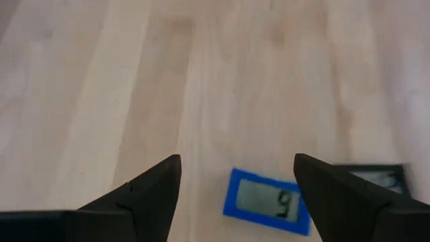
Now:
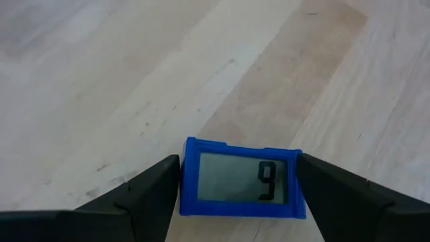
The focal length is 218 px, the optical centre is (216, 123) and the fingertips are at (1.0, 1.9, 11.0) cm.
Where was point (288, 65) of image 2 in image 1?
[156, 80]
